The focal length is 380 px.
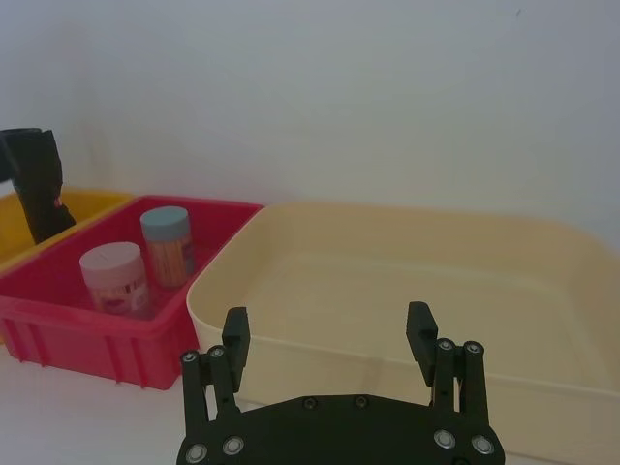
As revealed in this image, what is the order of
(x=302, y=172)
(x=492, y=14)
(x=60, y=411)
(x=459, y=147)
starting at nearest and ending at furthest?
(x=60, y=411), (x=492, y=14), (x=459, y=147), (x=302, y=172)

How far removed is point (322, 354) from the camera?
225mm

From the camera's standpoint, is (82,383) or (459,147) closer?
(82,383)

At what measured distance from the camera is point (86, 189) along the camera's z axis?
54.6cm

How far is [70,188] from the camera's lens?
1.820 ft

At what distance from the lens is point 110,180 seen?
56.8 cm

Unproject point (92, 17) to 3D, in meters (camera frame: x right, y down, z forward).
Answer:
(-0.266, -0.260, 0.457)

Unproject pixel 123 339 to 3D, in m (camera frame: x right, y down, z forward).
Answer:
(-0.140, 0.080, 0.281)

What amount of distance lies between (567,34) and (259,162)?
34.2 centimetres

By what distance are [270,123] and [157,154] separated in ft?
0.59

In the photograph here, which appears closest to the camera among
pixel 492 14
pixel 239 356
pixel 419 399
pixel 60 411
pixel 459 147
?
pixel 239 356

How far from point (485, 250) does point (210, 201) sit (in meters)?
0.35

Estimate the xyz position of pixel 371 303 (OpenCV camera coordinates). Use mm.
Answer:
(63, 75, 401)

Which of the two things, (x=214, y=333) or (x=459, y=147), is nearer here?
(x=214, y=333)

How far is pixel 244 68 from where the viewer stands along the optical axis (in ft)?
1.43

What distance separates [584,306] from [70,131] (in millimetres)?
676

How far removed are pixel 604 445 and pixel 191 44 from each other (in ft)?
1.68

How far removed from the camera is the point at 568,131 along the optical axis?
37.0cm

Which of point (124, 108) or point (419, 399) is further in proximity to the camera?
point (124, 108)

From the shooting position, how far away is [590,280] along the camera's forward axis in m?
0.37

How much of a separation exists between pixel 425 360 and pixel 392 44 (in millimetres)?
336

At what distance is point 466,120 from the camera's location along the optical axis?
0.39 metres

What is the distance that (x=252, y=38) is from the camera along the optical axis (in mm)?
417
